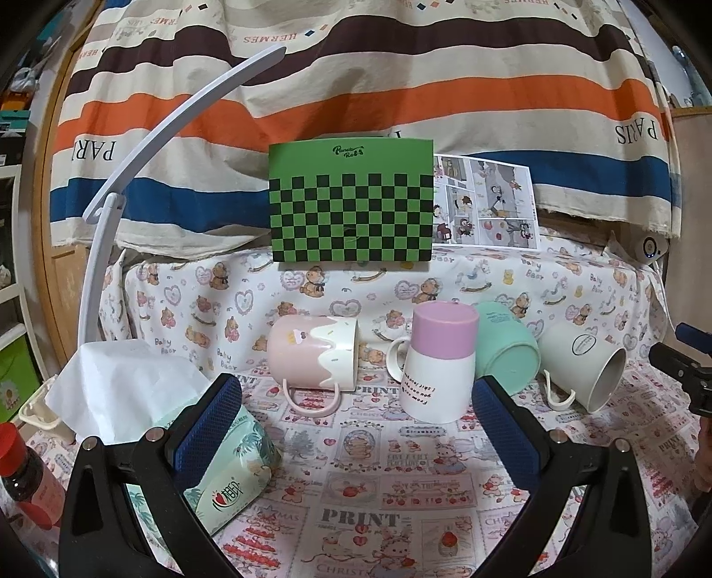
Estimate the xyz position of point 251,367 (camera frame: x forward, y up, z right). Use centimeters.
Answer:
(33.7, -9.3, -13.7)

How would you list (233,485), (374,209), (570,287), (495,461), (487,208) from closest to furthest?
(233,485) < (495,461) < (374,209) < (570,287) < (487,208)

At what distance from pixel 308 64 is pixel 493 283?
37.4 cm

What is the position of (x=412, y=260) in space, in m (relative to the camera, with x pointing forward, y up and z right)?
(0.288, 0.039, 0.062)

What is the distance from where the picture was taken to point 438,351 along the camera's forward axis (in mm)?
229

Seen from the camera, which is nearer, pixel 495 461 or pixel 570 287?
pixel 495 461

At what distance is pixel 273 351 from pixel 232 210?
0.666 ft

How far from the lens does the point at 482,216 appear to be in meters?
0.386

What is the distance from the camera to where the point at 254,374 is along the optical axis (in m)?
0.329

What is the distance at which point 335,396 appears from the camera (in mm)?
259

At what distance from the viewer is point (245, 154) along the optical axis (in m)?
0.311

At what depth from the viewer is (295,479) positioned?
17.9cm

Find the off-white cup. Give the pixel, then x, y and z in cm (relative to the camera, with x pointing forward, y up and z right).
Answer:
(583, 371), at (20.9, -8.0, 24.6)

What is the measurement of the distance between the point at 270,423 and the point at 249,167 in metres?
0.320

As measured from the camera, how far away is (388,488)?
0.171 m

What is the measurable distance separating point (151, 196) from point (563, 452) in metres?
0.457

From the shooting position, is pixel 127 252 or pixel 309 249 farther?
pixel 127 252

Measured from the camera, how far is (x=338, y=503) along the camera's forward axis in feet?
0.516
